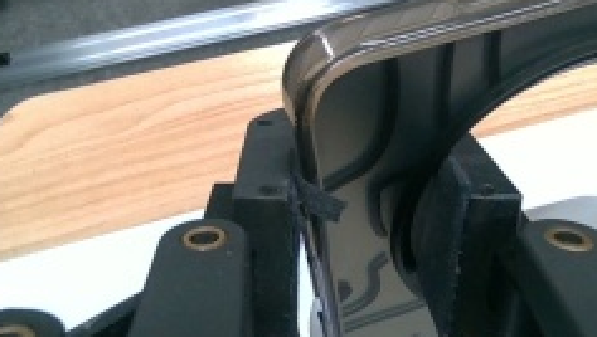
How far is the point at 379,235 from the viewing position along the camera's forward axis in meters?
0.10

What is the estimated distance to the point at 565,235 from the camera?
77mm

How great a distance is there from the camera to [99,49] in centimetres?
117.3

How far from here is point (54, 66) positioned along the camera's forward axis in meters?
1.15

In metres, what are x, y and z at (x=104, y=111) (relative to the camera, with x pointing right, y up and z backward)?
(-0.106, 0.031, -0.295)

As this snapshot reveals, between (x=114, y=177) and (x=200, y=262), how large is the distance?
0.726 ft

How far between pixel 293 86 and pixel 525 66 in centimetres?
3.8

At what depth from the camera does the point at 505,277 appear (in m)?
0.08

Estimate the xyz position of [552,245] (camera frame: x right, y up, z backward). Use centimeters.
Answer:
(3.4, -1.0, -7.4)

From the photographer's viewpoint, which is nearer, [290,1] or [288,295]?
[288,295]

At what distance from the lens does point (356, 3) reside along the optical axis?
1.25 m

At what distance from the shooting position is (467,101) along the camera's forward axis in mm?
88

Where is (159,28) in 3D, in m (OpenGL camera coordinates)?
(-0.309, 0.313, -1.201)

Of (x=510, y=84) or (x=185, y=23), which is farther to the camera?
(x=185, y=23)

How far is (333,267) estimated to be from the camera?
0.10 m

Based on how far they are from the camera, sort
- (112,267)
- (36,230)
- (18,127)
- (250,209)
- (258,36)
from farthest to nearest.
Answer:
(258,36) > (18,127) > (36,230) > (112,267) > (250,209)

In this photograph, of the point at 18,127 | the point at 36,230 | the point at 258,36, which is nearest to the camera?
the point at 36,230

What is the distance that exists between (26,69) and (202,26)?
38.6 centimetres

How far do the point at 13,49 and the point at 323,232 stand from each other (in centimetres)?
129.0

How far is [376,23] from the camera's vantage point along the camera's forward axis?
3.30 inches

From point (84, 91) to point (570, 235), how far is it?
0.28 meters

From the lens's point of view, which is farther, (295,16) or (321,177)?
(295,16)

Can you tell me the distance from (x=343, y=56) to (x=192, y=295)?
40 millimetres
